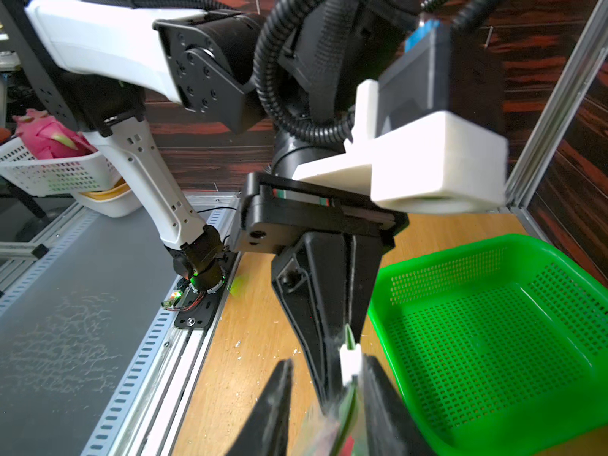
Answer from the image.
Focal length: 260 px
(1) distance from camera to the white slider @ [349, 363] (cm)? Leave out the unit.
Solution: 11.5
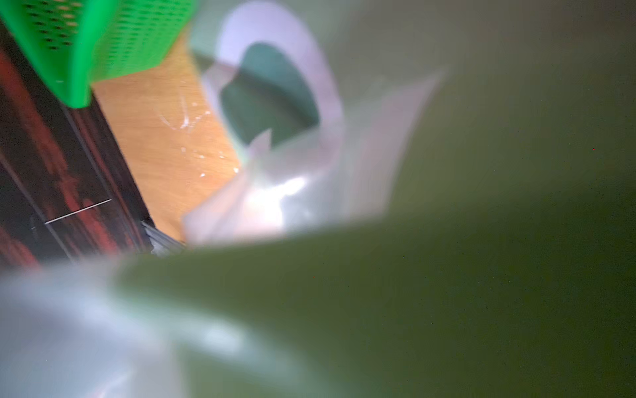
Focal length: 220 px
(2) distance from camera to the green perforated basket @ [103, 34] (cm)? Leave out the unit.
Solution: 14.6
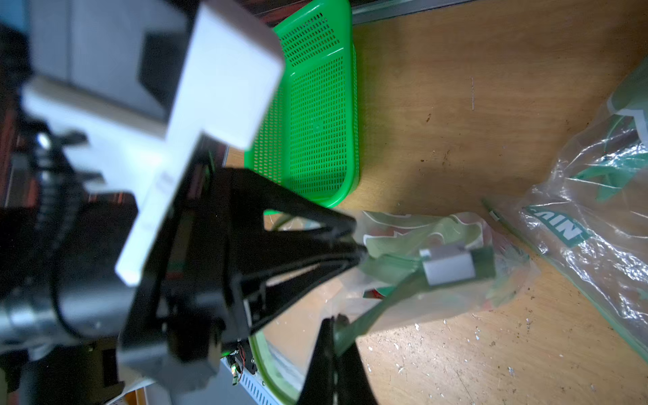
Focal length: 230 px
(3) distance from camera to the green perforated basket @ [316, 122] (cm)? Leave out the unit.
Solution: 51.9
